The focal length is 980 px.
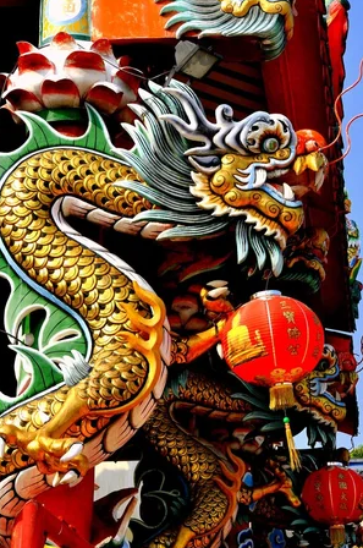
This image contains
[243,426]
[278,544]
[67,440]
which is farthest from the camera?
[278,544]

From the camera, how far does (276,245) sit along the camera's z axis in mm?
5503

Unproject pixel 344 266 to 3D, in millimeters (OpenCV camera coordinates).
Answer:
(1621, -79, 9743)

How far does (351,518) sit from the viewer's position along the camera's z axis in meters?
9.51

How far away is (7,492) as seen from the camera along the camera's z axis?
4.72 metres

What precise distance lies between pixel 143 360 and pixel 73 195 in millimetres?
1127

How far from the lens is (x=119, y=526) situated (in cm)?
517

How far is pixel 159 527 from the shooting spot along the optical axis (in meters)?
6.49

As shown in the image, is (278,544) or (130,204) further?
(278,544)

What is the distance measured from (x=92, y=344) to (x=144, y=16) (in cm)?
213

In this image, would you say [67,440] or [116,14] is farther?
[116,14]

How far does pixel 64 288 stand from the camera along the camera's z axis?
203 inches

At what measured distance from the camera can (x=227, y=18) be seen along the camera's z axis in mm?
5765

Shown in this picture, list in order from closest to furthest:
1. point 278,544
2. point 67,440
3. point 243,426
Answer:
point 67,440 < point 243,426 < point 278,544

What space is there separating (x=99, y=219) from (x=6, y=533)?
69.8 inches

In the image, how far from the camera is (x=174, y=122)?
217 inches

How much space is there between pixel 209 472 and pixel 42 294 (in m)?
2.20

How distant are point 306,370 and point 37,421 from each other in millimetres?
1561

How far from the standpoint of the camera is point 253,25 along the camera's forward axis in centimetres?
572

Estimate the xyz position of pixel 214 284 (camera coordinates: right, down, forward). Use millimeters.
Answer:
(208, 65, 6178)

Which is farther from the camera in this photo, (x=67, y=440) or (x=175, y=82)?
(x=175, y=82)

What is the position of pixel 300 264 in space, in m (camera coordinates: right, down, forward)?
(0.82, -0.06, 6.74)

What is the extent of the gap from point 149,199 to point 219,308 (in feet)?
3.49
